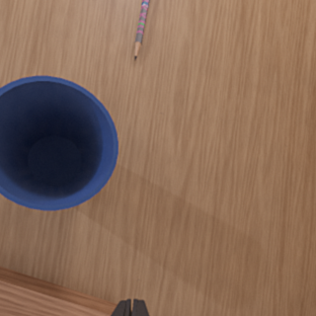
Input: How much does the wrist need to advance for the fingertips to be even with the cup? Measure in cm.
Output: 14.6 cm.
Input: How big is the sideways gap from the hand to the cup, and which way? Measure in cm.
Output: Left: 9.1 cm.
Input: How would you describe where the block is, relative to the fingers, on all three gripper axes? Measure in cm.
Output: Left: 8.8 cm / down: 7.0 cm / forward: 9.6 cm.
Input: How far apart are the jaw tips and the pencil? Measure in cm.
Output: 27.5 cm.
